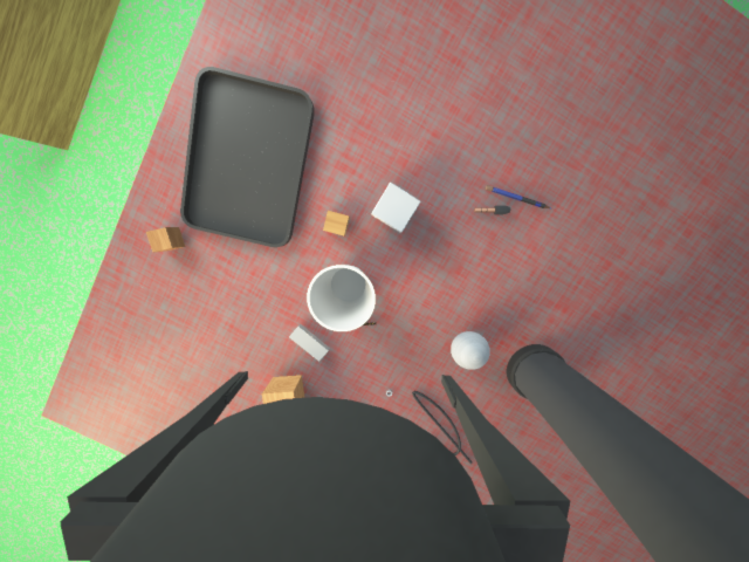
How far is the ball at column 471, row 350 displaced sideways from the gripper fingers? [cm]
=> It's 15.8 cm to the right.
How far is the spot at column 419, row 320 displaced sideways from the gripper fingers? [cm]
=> It's 9.3 cm to the right.
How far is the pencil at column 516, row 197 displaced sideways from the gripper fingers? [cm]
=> It's 22.8 cm to the right.
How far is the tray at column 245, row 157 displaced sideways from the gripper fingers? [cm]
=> It's 16.7 cm to the left.
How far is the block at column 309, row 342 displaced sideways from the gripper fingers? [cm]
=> It's 8.3 cm to the left.
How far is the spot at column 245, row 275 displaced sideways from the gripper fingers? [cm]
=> It's 18.3 cm to the left.
